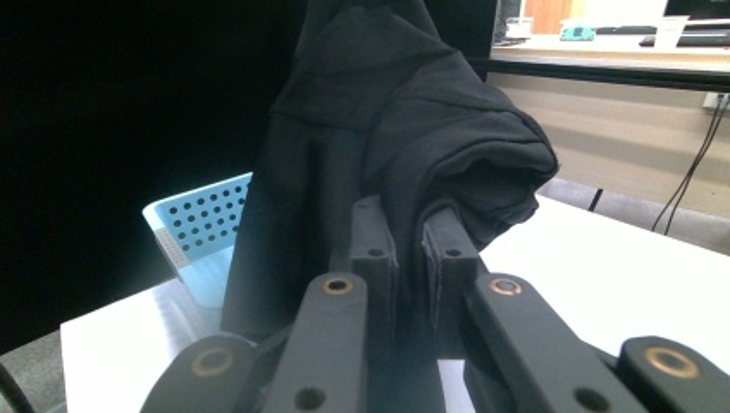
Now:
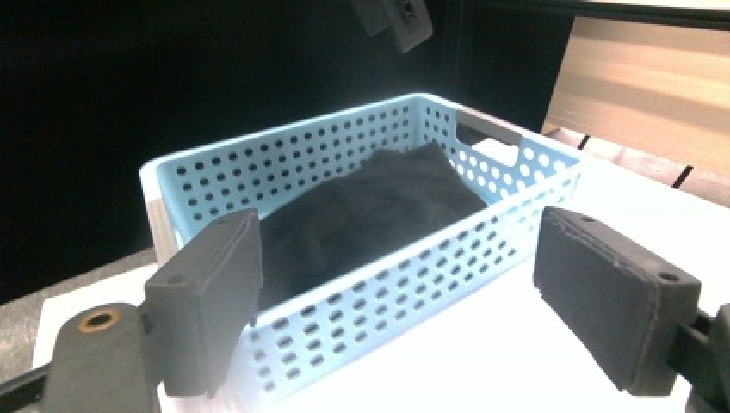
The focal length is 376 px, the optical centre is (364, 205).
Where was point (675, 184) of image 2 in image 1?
[592, 206]
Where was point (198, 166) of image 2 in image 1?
[187, 206]
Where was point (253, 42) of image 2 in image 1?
[213, 105]
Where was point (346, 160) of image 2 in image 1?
hidden
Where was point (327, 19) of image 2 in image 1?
[279, 83]
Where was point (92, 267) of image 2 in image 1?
[49, 332]
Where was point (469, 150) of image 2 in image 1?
hidden
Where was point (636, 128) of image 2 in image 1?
hidden
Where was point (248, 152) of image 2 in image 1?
[226, 193]
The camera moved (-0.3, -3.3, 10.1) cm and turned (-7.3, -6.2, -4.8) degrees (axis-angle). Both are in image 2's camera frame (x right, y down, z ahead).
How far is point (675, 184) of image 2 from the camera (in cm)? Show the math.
Match in image 1: (592, 206)
Lens distortion: small
Without the rotation = (592, 206) rotated by (7.3, 6.2, 4.8) degrees = (654, 179)
Disparity in x = 654 − 675 = -21 px
Pixels from centre = 654 − 364 = 290 px
Depth = (focal length × move right − pixels from centre × move ahead) / disparity = (376 × (-0.3) − 290 × 10.1) / (-21) = (-112.8 − 2929) / (-21) = -3041.8 / (-21) = 144.8 cm
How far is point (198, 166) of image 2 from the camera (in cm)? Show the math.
Match in image 1: (187, 206)
Lens distortion: small
Without the rotation = (187, 206) rotated by (7.3, 6.2, 4.8) degrees = (235, 146)
Disparity in x = 235 − 198 = 37 px
Pixels from centre = 235 − 364 = -129 px
Depth = (focal length × move right − pixels from centre × move ahead) / disparity = (376 × (-0.3) − (-129) × 10.1) / 37 = (-112.8 − (-1302.9)) / 37 = 1190.1 / 37 = 32.2 cm
